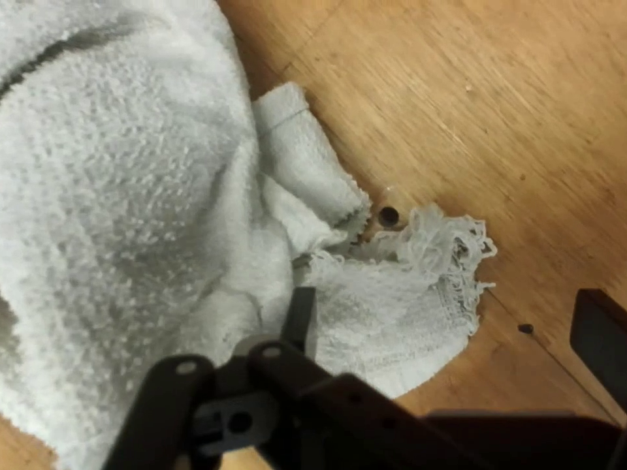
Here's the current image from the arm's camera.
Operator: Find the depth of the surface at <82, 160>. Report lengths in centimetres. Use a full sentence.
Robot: From the viewpoint of this photo, the surface at <82, 160> is 15.0 cm away.
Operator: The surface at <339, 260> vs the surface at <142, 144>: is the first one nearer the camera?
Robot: no
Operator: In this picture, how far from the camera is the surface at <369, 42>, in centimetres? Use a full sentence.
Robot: Looking through the camera, the surface at <369, 42> is about 20.7 cm away.
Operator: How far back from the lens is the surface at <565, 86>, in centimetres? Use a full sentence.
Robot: The z-distance from the camera to the surface at <565, 86> is 18.8 cm.
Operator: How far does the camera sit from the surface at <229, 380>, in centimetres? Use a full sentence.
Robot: The camera depth at the surface at <229, 380> is 11.3 cm.
